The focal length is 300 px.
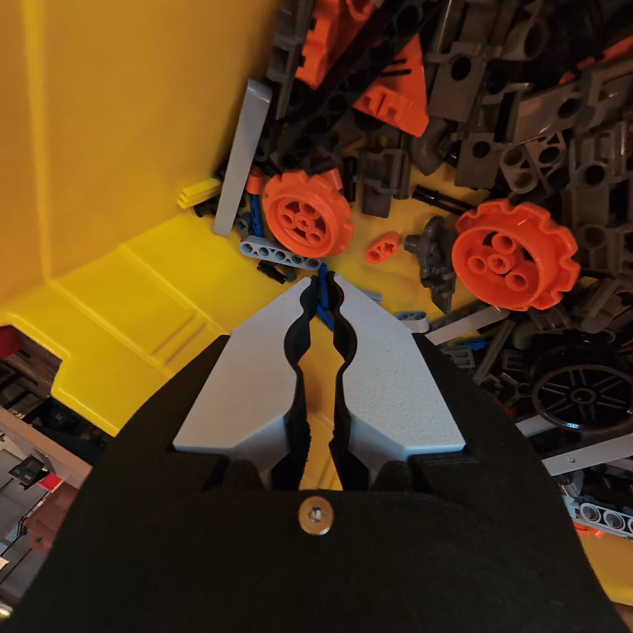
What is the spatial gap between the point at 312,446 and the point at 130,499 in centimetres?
9.2

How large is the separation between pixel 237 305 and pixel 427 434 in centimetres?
10.2

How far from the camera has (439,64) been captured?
0.250 ft

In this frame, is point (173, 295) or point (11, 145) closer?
point (11, 145)

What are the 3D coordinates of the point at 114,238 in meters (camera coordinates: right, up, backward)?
(-0.076, 0.030, -0.115)

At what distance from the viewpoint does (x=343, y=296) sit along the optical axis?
0.114 meters

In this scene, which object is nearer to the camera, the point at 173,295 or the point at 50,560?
the point at 50,560

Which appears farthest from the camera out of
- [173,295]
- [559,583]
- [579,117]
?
[173,295]

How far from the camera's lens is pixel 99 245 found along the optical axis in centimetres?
11.2

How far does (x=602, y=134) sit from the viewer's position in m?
0.068

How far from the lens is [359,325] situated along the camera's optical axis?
9.9cm

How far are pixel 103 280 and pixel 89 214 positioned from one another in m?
0.030

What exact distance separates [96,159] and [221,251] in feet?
0.229

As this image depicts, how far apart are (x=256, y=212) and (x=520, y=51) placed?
10.5 centimetres

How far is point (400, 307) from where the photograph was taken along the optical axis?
0.482 ft

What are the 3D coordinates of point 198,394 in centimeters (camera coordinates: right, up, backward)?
(-3.0, -1.9, -7.8)

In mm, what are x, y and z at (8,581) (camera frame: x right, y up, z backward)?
(-4329, -3715, -4563)

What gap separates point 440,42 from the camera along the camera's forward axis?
0.227 ft

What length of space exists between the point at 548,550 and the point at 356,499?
3.2 centimetres

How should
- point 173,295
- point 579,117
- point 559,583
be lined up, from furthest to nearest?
point 173,295
point 579,117
point 559,583

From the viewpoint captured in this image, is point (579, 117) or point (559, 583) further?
point (579, 117)

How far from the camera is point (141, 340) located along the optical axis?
0.382 ft

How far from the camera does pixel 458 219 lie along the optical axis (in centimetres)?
10.9
